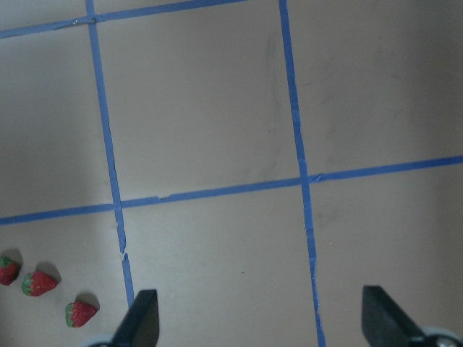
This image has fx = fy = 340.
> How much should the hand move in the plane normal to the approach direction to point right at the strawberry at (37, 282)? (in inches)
left 10 and down 4
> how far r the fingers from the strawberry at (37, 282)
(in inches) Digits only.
15
